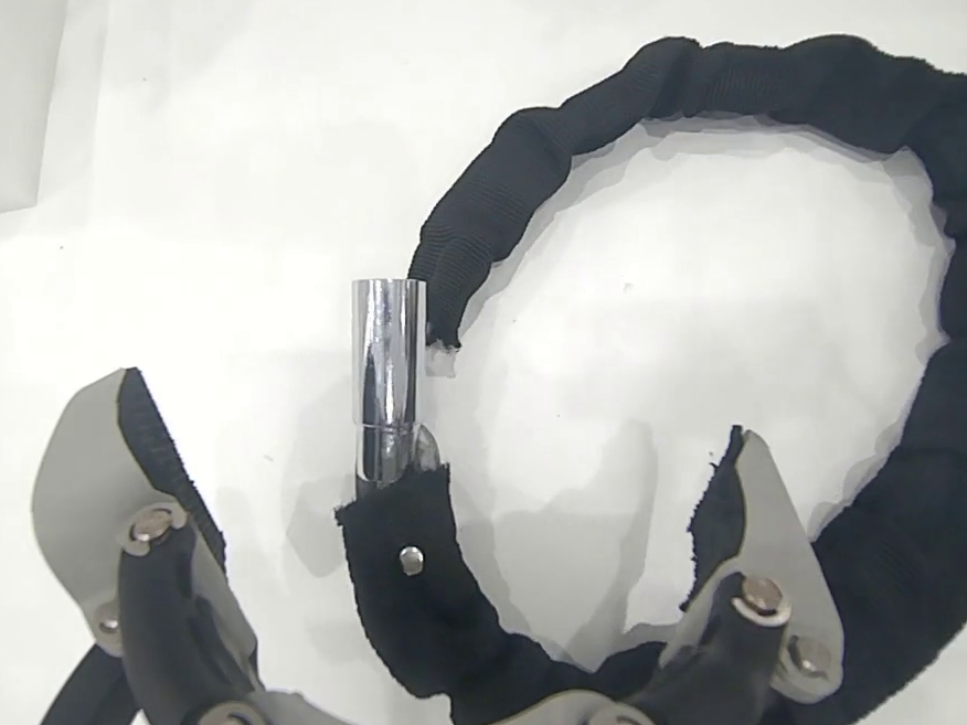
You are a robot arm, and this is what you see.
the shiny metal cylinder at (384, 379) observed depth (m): 0.13
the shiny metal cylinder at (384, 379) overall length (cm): 5
